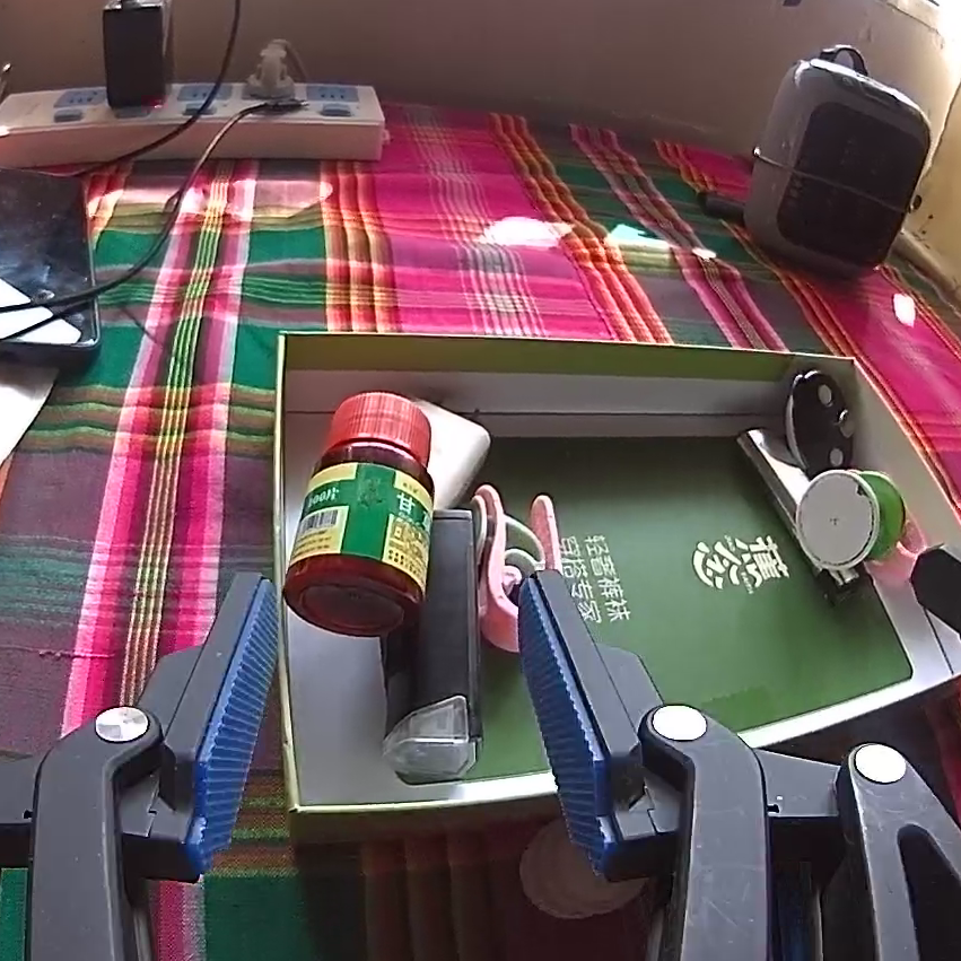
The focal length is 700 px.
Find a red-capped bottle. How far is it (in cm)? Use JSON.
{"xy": [359, 552], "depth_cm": 14.5}
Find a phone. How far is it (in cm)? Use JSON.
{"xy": [8, 242], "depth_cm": 26.5}
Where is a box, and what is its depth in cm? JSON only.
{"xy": [548, 400], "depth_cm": 24.6}
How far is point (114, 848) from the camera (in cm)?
5.7
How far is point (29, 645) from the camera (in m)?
0.166
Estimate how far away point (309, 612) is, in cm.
15.6
